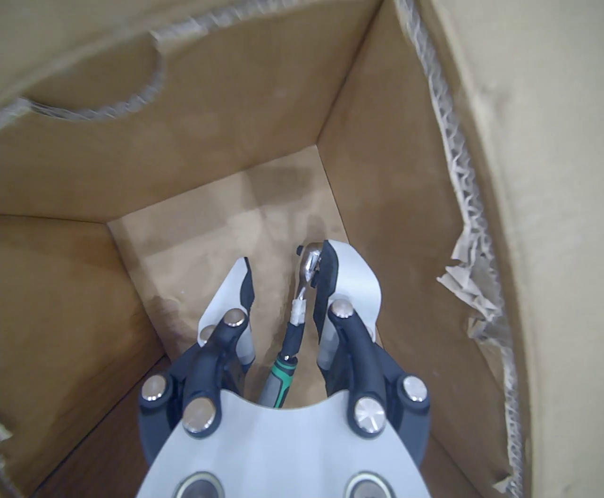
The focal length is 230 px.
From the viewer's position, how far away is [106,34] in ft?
0.206

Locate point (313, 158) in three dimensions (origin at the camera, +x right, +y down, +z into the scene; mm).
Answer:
(18, -83, 219)

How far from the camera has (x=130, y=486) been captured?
0.134 metres

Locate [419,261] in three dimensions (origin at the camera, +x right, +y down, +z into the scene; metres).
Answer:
(0.072, 0.010, 0.129)

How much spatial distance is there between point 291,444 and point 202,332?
0.157 feet

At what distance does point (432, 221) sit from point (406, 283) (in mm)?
59

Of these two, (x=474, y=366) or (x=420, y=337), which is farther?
(x=420, y=337)

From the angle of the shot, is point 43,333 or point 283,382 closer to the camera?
point 43,333

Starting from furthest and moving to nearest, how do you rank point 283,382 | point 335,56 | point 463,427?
1. point 283,382
2. point 463,427
3. point 335,56

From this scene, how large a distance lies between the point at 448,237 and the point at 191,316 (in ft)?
0.738

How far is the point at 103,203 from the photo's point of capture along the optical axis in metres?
0.169

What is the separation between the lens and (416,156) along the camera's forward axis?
4.01 inches

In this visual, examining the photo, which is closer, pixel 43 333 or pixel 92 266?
pixel 43 333

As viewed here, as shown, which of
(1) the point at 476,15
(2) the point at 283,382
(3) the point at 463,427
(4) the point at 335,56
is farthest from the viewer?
(2) the point at 283,382

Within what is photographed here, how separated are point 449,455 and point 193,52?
0.308 m

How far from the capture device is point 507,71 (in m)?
0.069

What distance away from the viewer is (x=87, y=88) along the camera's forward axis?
0.075 metres

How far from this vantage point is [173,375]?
0.234 feet

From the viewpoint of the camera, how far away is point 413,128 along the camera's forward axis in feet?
0.318

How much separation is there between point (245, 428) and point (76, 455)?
0.146 meters

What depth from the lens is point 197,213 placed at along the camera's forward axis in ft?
0.713

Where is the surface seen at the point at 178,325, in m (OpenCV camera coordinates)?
(-0.116, 0.081, 0.225)

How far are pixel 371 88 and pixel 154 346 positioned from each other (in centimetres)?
26.8
